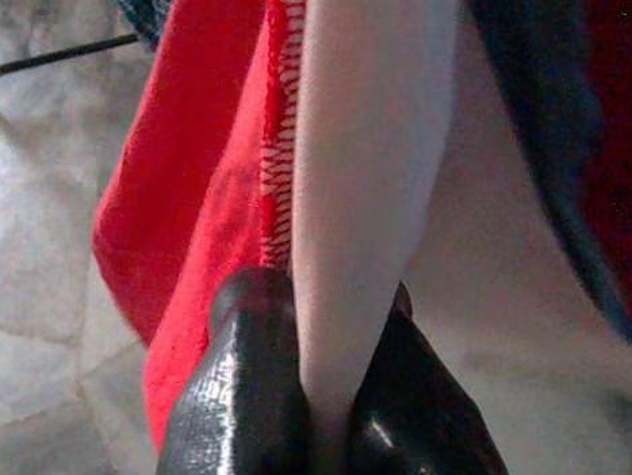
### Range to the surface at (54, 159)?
about 78.7 cm

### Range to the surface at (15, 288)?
about 67.4 cm

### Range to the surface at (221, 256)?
about 11.7 cm

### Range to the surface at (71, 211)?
about 74.8 cm

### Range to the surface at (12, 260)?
about 69.4 cm

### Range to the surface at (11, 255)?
about 69.7 cm

